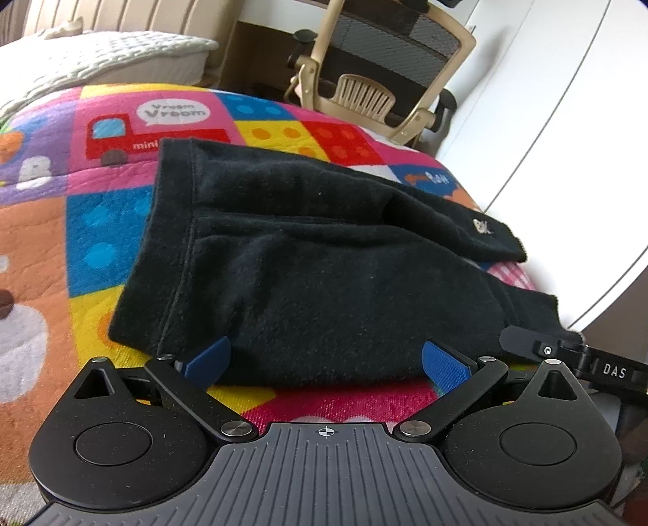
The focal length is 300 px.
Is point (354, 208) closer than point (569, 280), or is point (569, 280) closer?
point (354, 208)

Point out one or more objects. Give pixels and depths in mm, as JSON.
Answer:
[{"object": "colourful patchwork quilt", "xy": [93, 227], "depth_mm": 173}, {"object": "white wall", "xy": [567, 121], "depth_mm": 416}]

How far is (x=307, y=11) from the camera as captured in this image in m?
0.897

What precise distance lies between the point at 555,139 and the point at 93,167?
2.462 feet

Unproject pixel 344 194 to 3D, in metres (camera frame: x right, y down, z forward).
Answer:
(0.017, -0.064, 0.260)

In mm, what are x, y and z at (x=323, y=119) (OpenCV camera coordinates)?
(-2, -224, 421)

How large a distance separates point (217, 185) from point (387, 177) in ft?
0.803

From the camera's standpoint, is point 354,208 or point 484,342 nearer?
point 484,342

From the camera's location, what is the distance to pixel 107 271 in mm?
159

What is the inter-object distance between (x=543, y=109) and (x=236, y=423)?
782 mm

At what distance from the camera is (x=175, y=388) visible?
0.244ft

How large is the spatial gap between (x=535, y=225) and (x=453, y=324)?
0.423 metres

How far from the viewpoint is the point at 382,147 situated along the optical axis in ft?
1.430

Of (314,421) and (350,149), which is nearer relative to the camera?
(314,421)

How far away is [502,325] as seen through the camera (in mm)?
251

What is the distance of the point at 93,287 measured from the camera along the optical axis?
14.8 centimetres

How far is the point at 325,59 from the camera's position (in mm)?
848

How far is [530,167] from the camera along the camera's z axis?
52.3cm
